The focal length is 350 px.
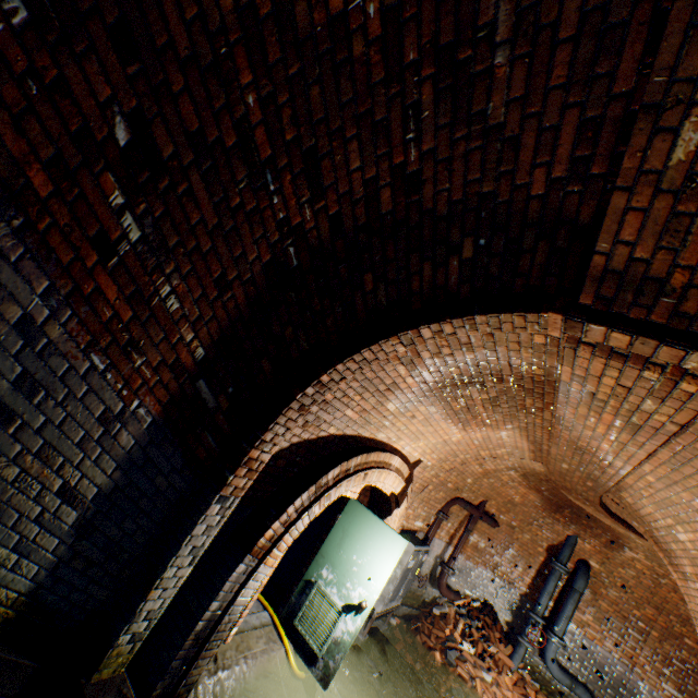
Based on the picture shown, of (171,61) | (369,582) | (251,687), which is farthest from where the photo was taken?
(369,582)

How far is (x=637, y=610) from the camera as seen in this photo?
26.8 ft

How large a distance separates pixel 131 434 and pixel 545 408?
4.02m

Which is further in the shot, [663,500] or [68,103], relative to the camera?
[663,500]

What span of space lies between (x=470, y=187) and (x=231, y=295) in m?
1.70

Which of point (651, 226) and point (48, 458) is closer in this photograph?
point (651, 226)

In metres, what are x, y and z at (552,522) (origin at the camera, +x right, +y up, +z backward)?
(5.12, -4.38, -8.79)

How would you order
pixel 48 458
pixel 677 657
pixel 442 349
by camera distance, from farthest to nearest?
1. pixel 677 657
2. pixel 442 349
3. pixel 48 458

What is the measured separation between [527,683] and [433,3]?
12.0 m

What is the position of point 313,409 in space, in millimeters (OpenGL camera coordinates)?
(-347, -592, -3414)

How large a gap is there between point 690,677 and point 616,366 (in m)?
10.4

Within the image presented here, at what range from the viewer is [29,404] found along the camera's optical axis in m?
1.87

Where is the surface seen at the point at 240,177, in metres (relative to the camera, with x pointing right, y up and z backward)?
(-0.64, 1.01, -2.06)

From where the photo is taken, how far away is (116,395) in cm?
217

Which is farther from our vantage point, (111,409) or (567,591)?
(567,591)

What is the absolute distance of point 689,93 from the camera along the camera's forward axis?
1457 mm

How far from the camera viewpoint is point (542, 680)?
842cm

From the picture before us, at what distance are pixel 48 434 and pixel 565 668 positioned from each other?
1182cm

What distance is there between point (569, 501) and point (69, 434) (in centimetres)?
940

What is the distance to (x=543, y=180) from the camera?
2004 mm

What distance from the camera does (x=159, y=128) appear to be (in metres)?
1.77

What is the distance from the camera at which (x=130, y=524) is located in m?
2.57

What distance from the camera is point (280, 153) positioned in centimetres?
205
